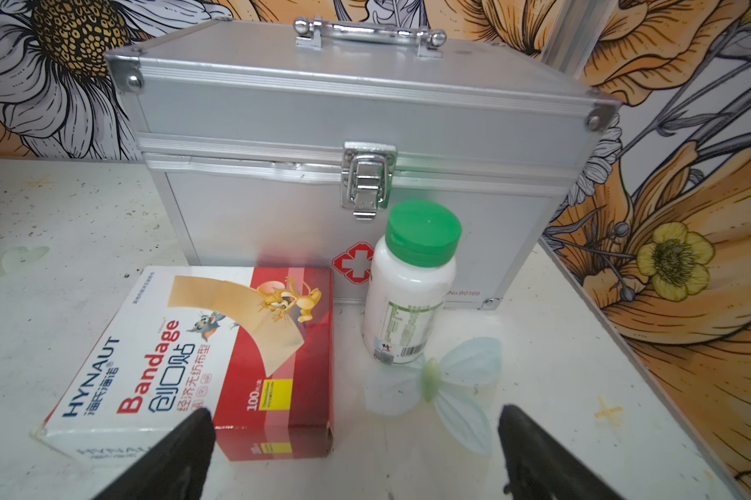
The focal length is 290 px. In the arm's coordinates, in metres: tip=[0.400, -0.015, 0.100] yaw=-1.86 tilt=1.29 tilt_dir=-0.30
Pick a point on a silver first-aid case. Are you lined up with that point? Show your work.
Silver first-aid case: at (352, 133)
Spot straight below the gripper: (346, 486)
Error right in the picture ≈ -0.006 m, ignoring height (the point only appears right of the landing spot because of the viewpoint)
Error up in the picture ≈ 0.118 m
Picture right, in the arm's axes = (cos(yaw), sin(yaw)) = (cos(-1.86), sin(-1.86)) = (-0.285, -0.958)
Picture up, in the arm's axes = (-sin(yaw), cos(yaw)) = (0.958, -0.285)
Move = error right × picture right + error up × picture up = -0.006 × (-0.285, -0.958) + 0.118 × (0.958, -0.285) = (0.115, -0.028) m
Goal = tip + move = (0.400, -0.015) + (0.115, -0.028) = (0.515, -0.043) m
Distance to move = √(0.115² + (-0.028)²) = 0.118 m
Lined up (within 0.02 m)? 0.118 ≥ 0.02, so no
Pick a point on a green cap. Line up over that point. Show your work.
Green cap: at (424, 233)
Spot straight below the gripper: (346, 486)
Error right in the picture ≈ 0.035 m
Error up in the picture ≈ 0.083 m
Picture right, in the arm's axes = (cos(yaw), sin(yaw)) = (cos(-1.86), sin(-1.86)) = (-0.285, -0.958)
Picture up, in the arm's axes = (-sin(yaw), cos(yaw)) = (0.958, -0.285)
Move = error right × picture right + error up × picture up = 0.035 × (-0.285, -0.958) + 0.083 × (0.958, -0.285) = (0.070, -0.057) m
Goal = tip + move = (0.400, -0.015) + (0.070, -0.057) = (0.470, -0.072) m
Distance to move = √(0.070² + (-0.057)²) = 0.090 m
Lined up before the move (within 0.02 m)? 0.090 ≥ 0.02, so no
